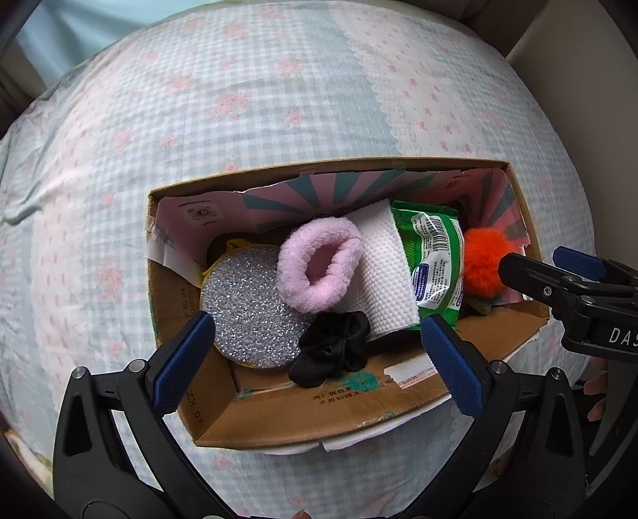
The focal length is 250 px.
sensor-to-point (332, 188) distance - 18 cm
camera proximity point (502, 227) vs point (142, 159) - Point (502, 227)
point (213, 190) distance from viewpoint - 15 cm
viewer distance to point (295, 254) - 16 cm
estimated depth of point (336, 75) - 29 cm
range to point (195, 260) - 18 cm
